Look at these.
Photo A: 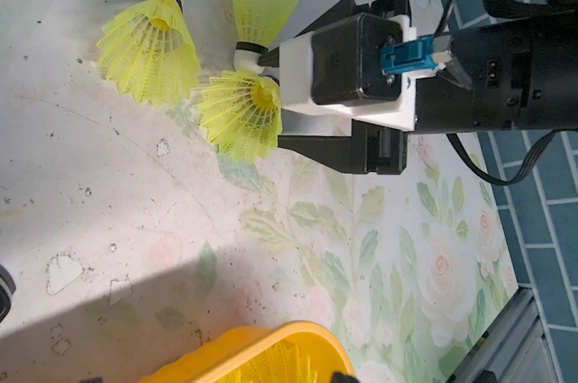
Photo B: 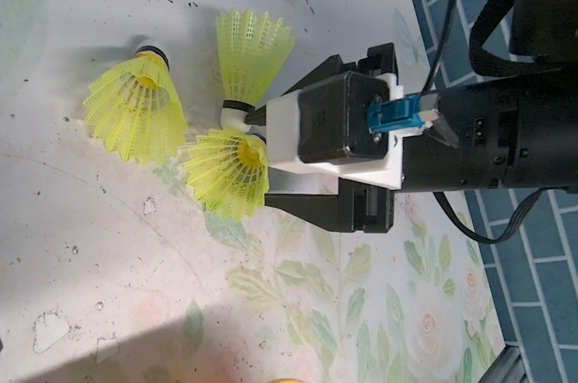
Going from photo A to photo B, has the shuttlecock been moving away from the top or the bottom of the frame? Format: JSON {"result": "the top"}
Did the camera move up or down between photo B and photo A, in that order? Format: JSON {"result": "down"}
